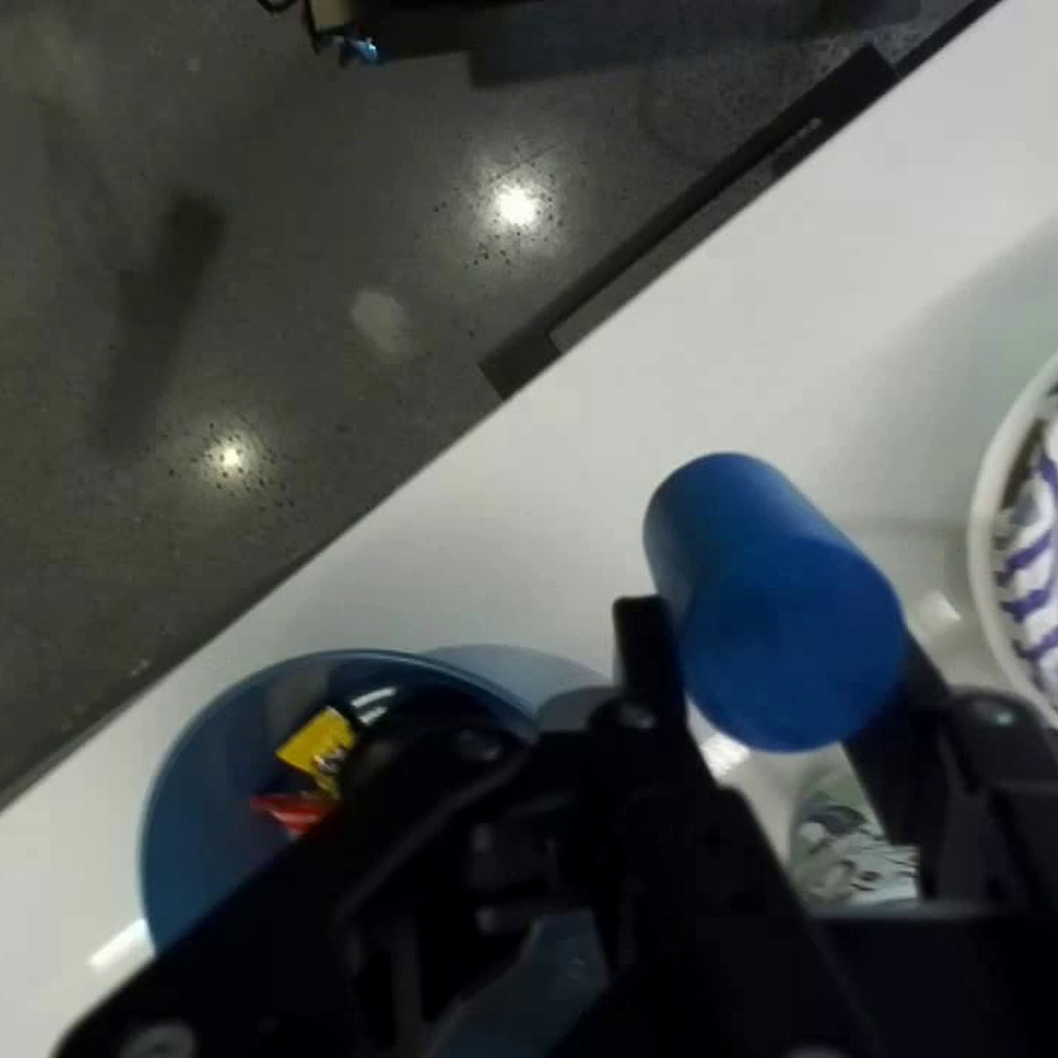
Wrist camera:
Assuming grippers parked at each side edge of the image and the closer one picks things up, will the right gripper pick up the smooth blue cylindrical block at pixel column 781, row 600? Return JSON.
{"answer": "yes"}
Which way, right or left, is the wrong direction to pan the camera to centre the smooth blue cylindrical block at pixel column 781, row 600? Return JSON.
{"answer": "left"}
